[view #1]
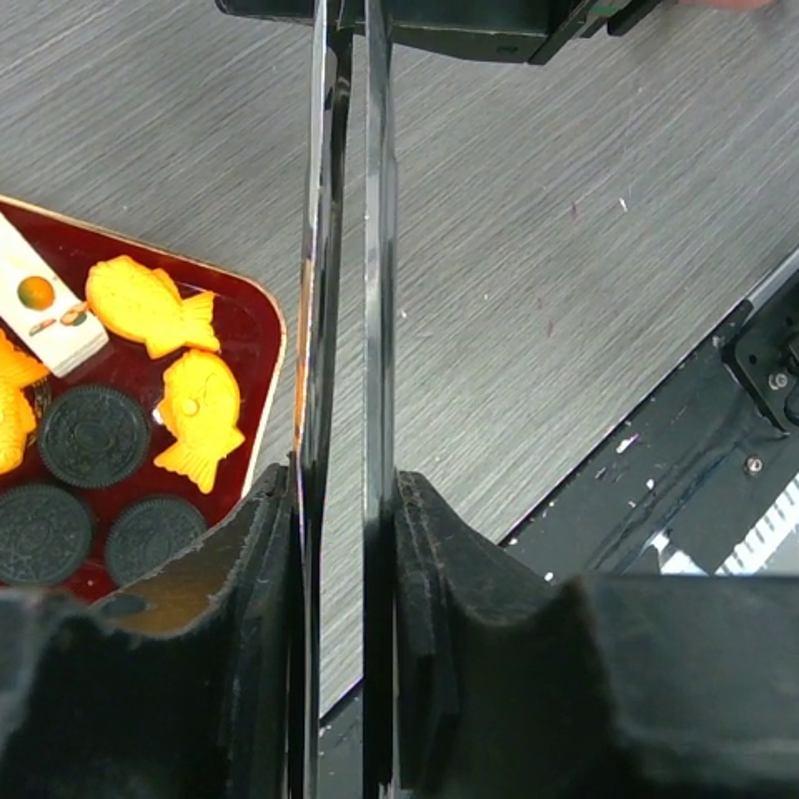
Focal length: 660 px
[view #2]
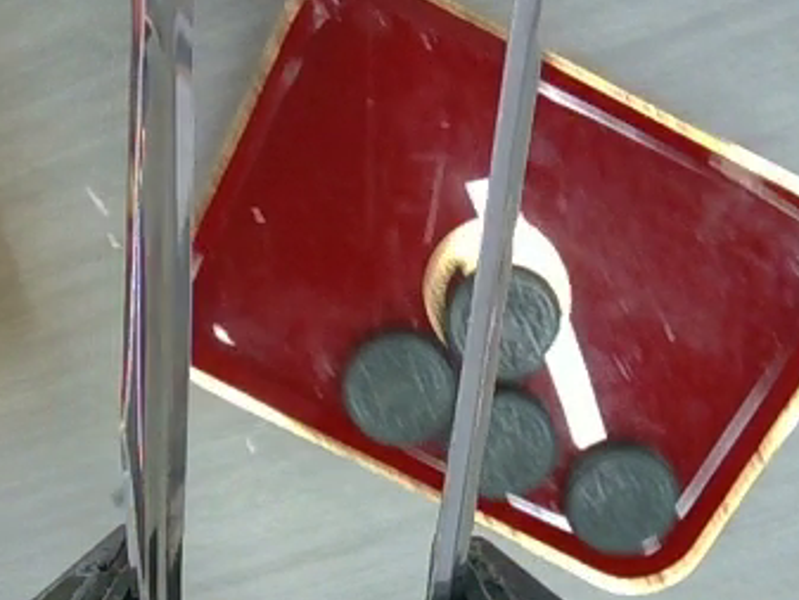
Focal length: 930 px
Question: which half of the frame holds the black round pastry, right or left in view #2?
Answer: right

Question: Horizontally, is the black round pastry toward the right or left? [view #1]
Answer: left

